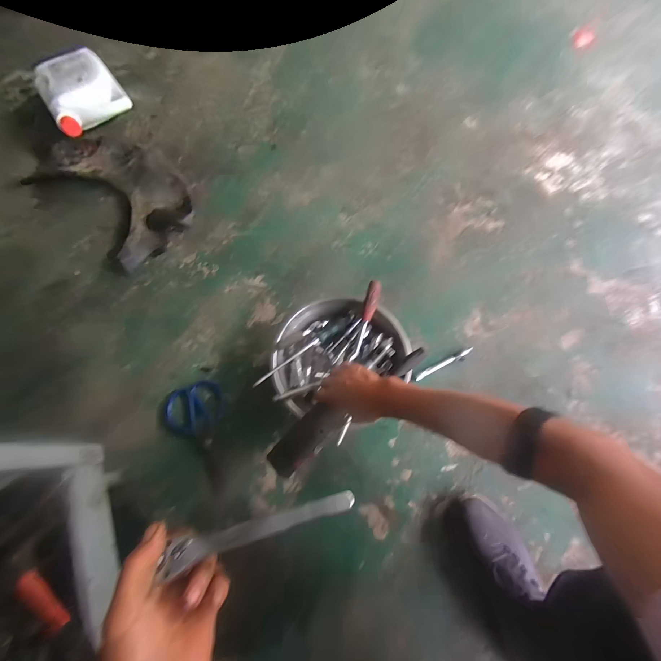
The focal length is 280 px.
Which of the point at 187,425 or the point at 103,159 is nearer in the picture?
the point at 187,425

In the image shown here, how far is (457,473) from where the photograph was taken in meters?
0.56

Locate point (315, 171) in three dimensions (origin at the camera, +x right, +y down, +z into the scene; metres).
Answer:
(-0.046, -0.491, 0.861)

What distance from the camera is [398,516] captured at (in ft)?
1.70

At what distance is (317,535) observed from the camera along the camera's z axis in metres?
0.50

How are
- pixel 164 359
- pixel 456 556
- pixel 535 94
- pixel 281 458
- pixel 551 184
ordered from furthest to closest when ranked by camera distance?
pixel 535 94, pixel 551 184, pixel 164 359, pixel 456 556, pixel 281 458

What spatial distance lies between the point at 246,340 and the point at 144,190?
0.56 metres

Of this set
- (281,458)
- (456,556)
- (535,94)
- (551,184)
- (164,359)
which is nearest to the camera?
(281,458)

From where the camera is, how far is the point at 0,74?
1011mm

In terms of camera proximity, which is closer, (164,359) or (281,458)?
(281,458)

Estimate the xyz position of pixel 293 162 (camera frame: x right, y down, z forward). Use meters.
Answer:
(-0.112, -0.515, 0.855)

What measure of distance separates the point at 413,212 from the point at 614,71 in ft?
3.32

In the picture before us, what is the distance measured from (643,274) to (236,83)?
1.37 m

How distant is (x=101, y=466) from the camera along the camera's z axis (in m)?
0.46

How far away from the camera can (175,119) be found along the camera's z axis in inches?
35.78

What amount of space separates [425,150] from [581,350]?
69.5 centimetres

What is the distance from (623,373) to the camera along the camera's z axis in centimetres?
62.1

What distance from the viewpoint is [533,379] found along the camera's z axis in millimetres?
623

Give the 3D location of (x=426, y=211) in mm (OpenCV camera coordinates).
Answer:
(269, -333, 779)

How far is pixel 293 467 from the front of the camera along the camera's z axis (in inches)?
17.90

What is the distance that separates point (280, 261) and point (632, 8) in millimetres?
1753

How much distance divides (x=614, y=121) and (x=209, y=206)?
131.5 cm

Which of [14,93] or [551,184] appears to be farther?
[14,93]
